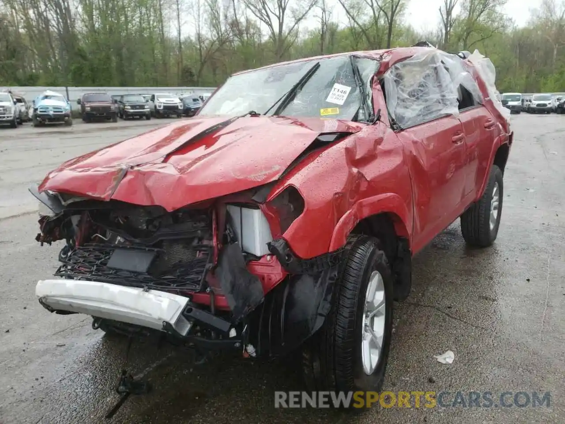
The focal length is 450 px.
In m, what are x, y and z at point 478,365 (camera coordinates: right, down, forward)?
(1.27, 0.99, 2.93)

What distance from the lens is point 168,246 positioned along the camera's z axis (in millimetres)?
2285

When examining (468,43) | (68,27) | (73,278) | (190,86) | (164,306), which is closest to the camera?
(164,306)

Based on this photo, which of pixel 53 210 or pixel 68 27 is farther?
pixel 68 27

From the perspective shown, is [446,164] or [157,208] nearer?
[157,208]

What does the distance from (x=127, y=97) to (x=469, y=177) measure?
28.6m

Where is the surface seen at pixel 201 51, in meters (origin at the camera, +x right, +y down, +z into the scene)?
(-8.99, -17.96, 50.59)

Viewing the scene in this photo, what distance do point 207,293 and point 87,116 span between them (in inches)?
1078

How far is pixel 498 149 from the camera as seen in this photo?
507 cm

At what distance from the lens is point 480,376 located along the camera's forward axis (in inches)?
111

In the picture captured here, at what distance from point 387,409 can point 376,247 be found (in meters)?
0.92

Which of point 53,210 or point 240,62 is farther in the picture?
point 240,62

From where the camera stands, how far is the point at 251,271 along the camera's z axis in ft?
7.04

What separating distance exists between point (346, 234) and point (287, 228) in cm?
30

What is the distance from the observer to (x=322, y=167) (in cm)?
220

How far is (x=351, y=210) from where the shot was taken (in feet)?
7.38

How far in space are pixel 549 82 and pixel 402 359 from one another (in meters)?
62.0

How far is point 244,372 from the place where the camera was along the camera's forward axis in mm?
2885

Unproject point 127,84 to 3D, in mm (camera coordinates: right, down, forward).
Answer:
(-14297, -11768, 41875)

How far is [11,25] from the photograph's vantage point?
1431 inches

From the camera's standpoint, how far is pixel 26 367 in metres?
2.99

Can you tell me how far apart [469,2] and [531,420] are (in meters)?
58.2

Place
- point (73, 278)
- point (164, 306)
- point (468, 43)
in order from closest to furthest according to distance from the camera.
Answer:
point (164, 306), point (73, 278), point (468, 43)
